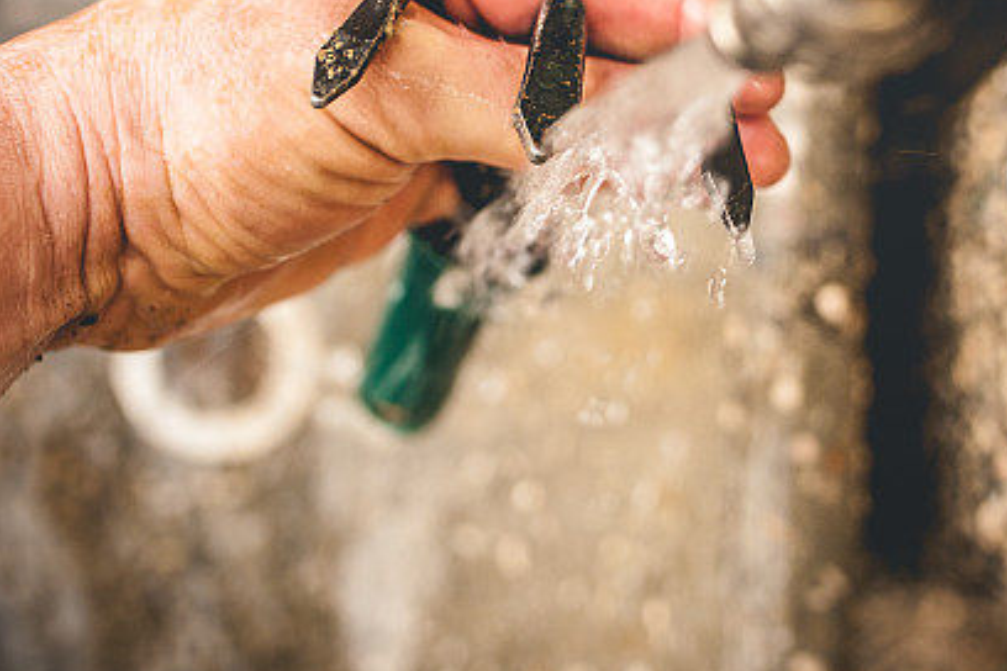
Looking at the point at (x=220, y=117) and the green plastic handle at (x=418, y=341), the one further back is the green plastic handle at (x=418, y=341).
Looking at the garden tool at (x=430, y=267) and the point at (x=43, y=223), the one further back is the garden tool at (x=430, y=267).
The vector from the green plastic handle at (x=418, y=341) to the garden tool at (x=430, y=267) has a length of 3.1 cm.
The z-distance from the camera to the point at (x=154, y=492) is 43.7 cm.
